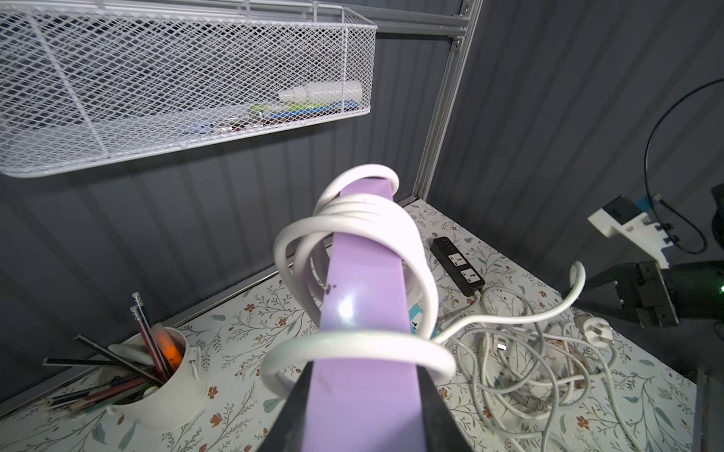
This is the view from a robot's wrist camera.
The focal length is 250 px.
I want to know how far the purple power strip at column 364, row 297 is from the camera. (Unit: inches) 3.5
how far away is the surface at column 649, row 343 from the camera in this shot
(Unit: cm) 54.9
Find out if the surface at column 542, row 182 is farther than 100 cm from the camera no
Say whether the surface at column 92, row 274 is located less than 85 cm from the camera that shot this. yes
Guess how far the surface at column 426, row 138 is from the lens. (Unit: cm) 77.9
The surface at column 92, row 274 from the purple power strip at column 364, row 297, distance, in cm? 50.2
